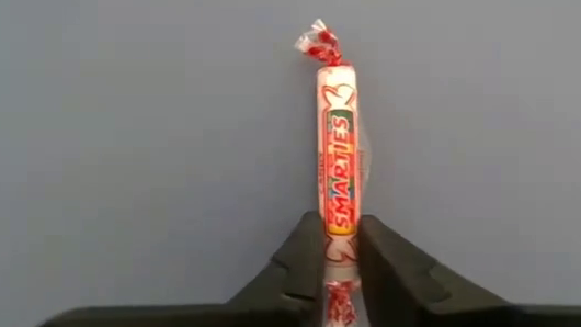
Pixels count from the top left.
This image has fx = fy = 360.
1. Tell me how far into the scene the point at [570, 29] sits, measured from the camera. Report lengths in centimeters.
The point at [570, 29] sits about 12.0 cm away.
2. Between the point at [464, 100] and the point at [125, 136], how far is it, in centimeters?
Around 10.9 cm.
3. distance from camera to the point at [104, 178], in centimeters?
I'd estimate 10.9 cm.
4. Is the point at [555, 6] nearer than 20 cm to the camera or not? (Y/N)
Y
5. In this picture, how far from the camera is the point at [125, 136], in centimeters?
The depth is 11.1 cm.
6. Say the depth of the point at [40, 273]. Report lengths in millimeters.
Roughly 106 mm from the viewpoint.
